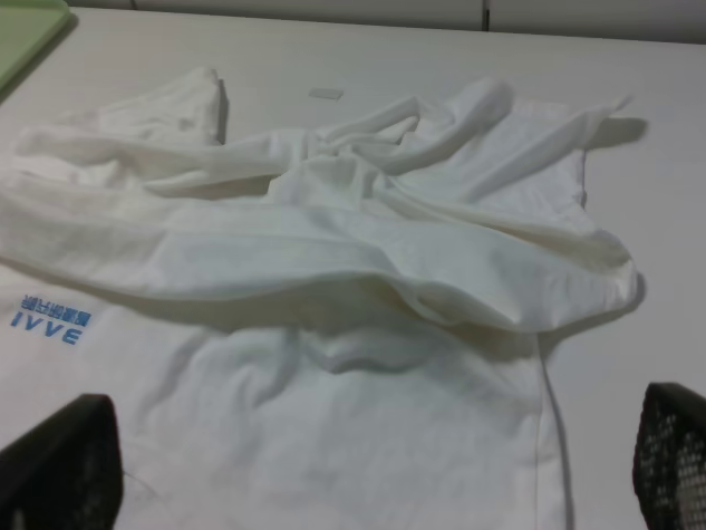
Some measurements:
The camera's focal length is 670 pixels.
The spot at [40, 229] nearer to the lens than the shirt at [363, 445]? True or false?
false
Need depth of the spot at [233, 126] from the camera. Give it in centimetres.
60.1
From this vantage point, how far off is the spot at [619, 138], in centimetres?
53.2
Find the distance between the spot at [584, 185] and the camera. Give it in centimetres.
50.2
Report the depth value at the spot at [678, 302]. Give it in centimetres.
42.3
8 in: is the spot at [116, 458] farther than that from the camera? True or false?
false
